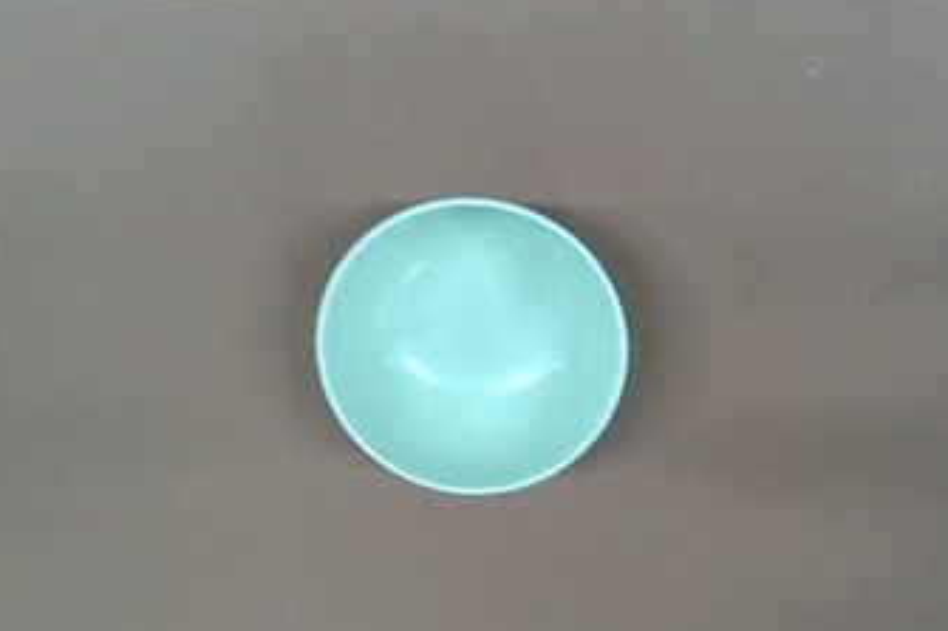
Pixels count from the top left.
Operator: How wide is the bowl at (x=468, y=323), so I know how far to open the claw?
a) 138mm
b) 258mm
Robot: a) 138mm
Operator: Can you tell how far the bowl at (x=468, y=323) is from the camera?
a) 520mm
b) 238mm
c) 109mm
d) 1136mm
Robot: a) 520mm
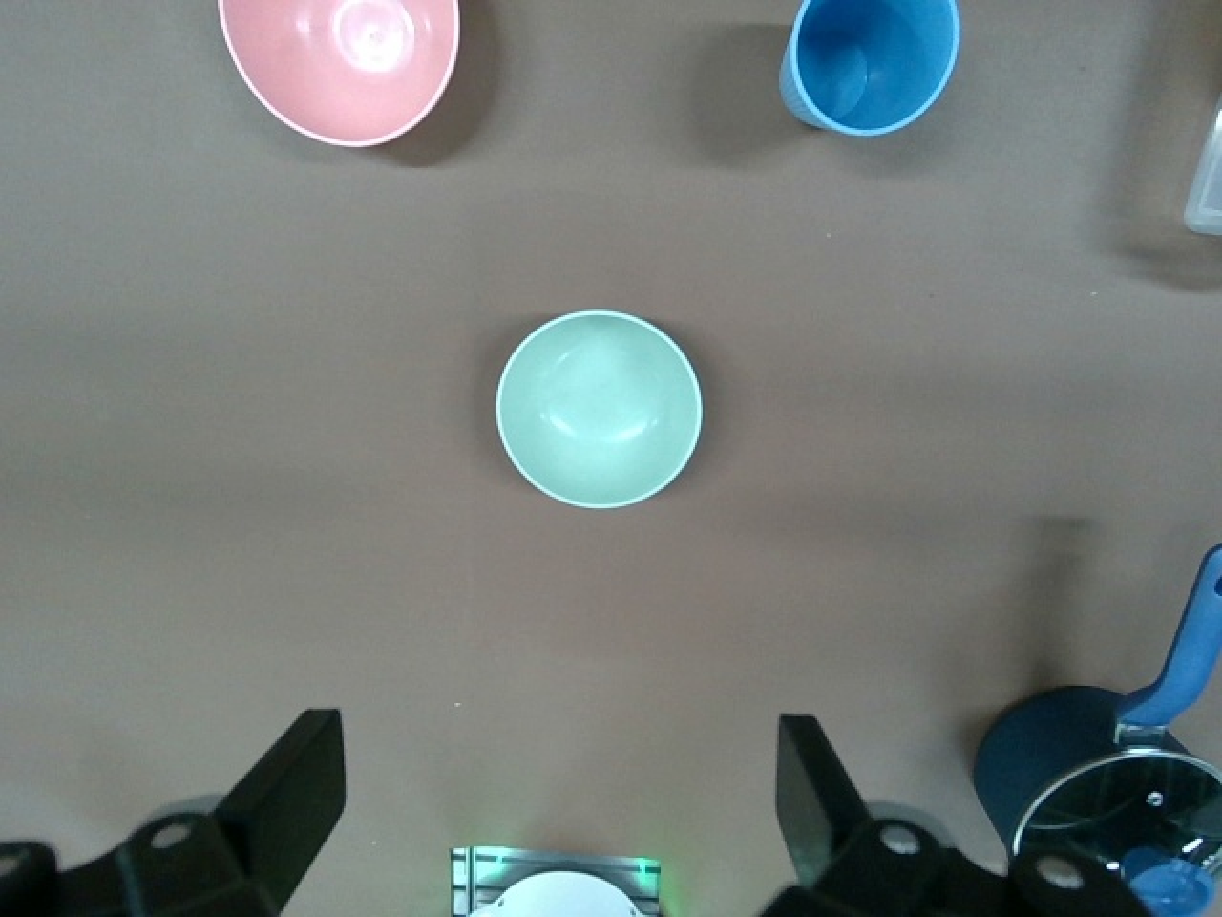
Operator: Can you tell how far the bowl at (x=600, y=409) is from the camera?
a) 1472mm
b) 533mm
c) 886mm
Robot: b) 533mm
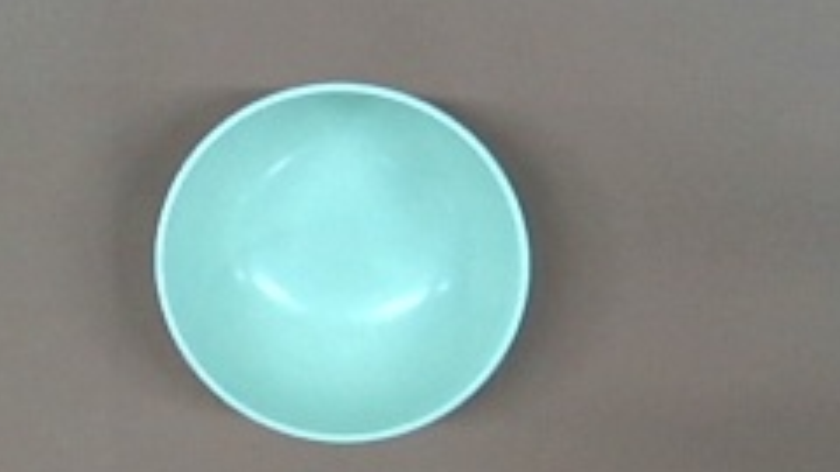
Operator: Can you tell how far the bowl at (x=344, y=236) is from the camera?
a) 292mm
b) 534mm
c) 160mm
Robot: b) 534mm
